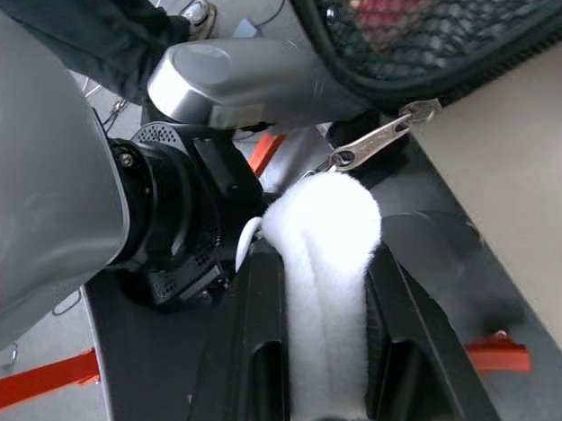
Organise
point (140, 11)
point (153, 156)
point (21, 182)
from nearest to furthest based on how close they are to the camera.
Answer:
point (21, 182) < point (153, 156) < point (140, 11)

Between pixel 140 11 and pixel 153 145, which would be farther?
pixel 140 11

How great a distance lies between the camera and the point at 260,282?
2.75 inches

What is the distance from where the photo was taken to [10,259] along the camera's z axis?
10.8cm

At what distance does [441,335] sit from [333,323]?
2.0 centimetres

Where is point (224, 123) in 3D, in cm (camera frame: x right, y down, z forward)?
(-5.1, -7.9, 32.0)

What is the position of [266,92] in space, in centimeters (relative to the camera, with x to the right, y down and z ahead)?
(-1.3, -11.0, 32.9)

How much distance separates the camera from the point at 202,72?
29.0 centimetres

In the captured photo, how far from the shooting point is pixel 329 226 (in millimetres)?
74

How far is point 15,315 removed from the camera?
118 mm

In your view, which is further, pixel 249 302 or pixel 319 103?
pixel 319 103

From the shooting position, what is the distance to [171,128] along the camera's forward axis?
17.4 centimetres

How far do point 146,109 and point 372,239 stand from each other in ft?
1.109

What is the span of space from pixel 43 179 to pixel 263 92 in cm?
24.3

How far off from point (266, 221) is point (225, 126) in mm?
256

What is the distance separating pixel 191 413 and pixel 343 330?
3.1 centimetres

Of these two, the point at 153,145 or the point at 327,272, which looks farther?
the point at 153,145

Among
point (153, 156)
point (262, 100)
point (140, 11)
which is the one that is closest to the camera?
point (153, 156)

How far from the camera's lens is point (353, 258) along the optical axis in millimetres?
72

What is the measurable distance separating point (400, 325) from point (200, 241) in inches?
4.25

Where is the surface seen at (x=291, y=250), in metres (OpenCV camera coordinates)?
(0.002, 0.008, 0.073)

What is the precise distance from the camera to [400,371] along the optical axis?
0.063 metres

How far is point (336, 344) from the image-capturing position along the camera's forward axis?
2.73 inches
